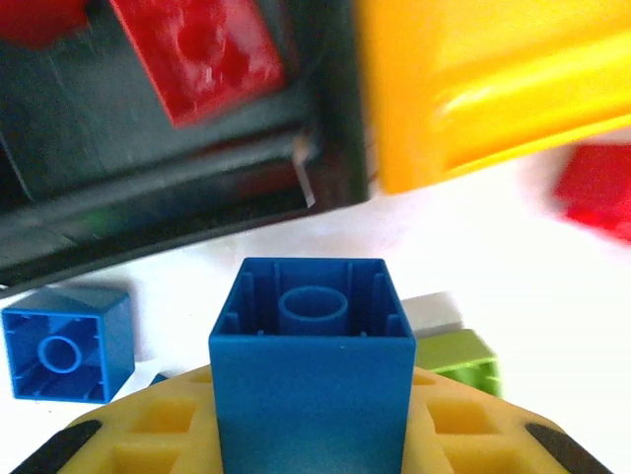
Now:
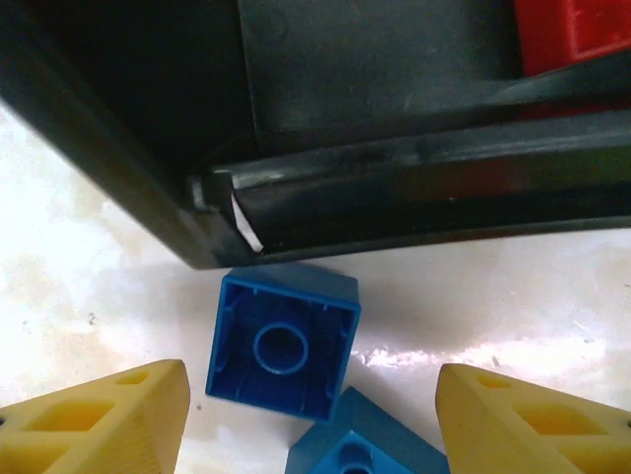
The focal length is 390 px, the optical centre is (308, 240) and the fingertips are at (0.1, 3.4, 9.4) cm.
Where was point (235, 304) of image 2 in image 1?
[20, 327]
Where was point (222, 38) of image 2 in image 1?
out of view
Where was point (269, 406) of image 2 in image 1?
[65, 398]
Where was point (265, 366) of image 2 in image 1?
[53, 369]
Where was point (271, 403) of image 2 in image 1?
[66, 396]
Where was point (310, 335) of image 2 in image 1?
[79, 340]
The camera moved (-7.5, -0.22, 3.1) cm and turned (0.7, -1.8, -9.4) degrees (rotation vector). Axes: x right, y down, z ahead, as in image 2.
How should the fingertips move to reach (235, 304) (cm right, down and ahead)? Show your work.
In image 1: (20, 327)
Lens distortion: small
Corrected for the turn = (20, 327) rotated by (-0.7, 1.8, 9.4) degrees = (28, 284)
Disparity in x = 28 − 235 = -207 px
Pixels from centre = 28 − 308 = -280 px
Depth = (focal length × move right − pixels from centre × move ahead) ÷ disparity = (390 × (-7.5) − (-280) × 3.1) ÷ (-207) = (-2925 − (-868)) ÷ (-207) = -2057 ÷ (-207) = 9.9 cm
Right of the camera = (x − centre x) × depth ÷ focal length = (235 − 308) × 9.9 ÷ 390 = -1.9 cm
Down from the camera = (y − centre y) × depth ÷ focal length = (304 − 240) × 9.9 ÷ 390 = 1.6 cm
From the fingertips = (right, down, depth) − fingertips = (-1.9, 1.6, 9.9) − (0.1, 3.4, 9.4) = (-2.0, -1.8, 0.5) cm
Between the fingers? maybe
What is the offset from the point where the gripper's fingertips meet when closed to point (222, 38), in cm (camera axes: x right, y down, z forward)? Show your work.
In image 1: out of view, so can't triangulate
Estimated depth ≈ 7.9 cm
Right of the camera = (x − centre x) × depth ÷ focal length = (222 − 308) × 7.9 ÷ 390 = -1.7 cm
Down from the camera = (y − centre y) × depth ÷ focal length = (38 − 240) × 7.9 ÷ 390 = -4.1 cm
From the fingertips = (right, down, depth) − fingertips = (-1.7, -4.1, 7.9) − (0.1, 3.4, 9.4) = (-1.8, -7.5, -1.5) cm
Between the fingers? no
